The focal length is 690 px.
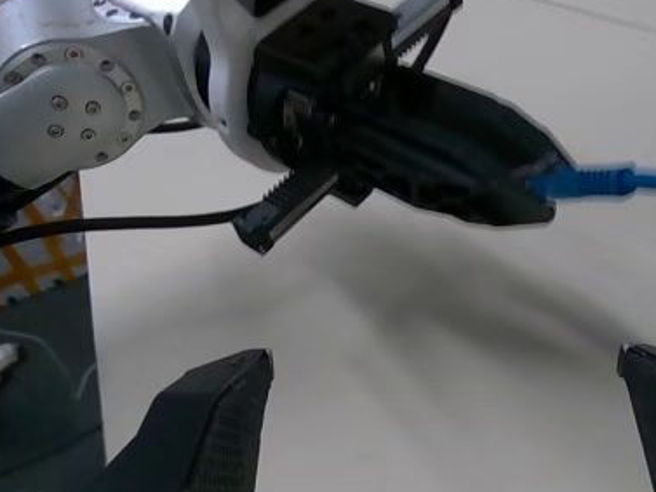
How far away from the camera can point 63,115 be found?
0.909 feet

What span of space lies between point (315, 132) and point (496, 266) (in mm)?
116

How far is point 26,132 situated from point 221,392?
0.762ft

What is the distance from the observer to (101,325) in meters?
0.384

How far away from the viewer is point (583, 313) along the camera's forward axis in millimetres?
264

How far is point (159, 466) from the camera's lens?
0.066 m

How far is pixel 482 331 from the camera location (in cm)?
27.7

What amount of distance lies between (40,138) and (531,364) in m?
0.210

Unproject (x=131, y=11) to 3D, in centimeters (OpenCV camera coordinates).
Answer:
(-7.4, -8.9, 27.5)

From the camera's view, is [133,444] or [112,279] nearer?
[133,444]

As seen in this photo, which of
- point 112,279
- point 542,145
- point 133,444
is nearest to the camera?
point 133,444

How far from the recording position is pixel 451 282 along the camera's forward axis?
1.008ft

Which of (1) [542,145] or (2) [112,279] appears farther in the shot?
(2) [112,279]

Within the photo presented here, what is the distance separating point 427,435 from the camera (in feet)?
0.805

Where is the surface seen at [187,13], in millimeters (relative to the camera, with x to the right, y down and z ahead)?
(-51, -84, 261)

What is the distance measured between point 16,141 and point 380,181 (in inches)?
5.78

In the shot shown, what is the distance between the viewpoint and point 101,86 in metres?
0.275

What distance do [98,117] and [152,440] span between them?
9.21 inches

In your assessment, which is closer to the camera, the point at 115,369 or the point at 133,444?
the point at 133,444

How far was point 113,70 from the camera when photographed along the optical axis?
0.894ft

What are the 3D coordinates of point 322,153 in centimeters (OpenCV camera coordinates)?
(-0.1, -3.1, 23.8)

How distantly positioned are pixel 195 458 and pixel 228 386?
17 millimetres

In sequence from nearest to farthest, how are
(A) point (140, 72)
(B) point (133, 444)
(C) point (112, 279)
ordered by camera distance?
(B) point (133, 444), (A) point (140, 72), (C) point (112, 279)
